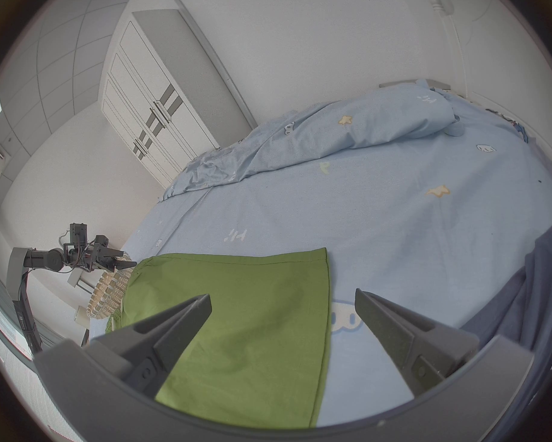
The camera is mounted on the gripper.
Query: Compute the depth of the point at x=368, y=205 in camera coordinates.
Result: 0.202 meters
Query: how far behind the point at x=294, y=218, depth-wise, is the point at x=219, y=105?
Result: 0.842 meters
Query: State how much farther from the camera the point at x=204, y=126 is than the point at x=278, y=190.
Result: 0.683 meters
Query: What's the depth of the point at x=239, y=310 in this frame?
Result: 0.179 meters
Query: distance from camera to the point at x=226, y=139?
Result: 1.184 meters
